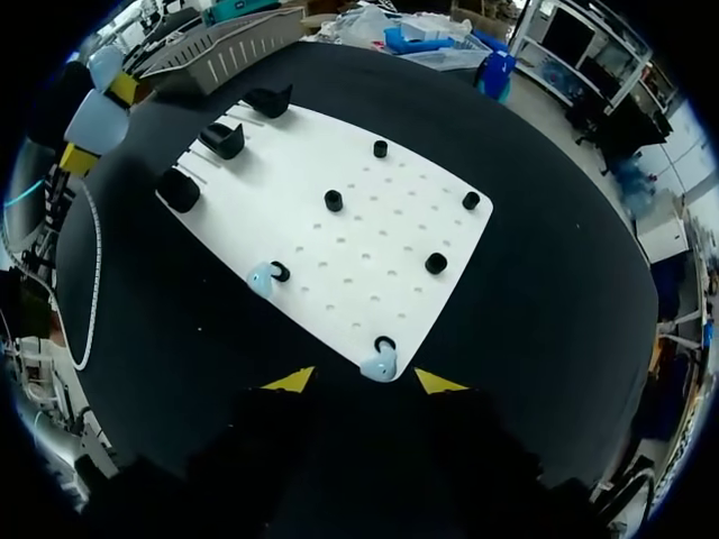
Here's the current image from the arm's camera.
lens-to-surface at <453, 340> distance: 0.15 m
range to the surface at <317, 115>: 0.18 m
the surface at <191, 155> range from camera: 0.18 m
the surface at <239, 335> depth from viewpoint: 0.15 m
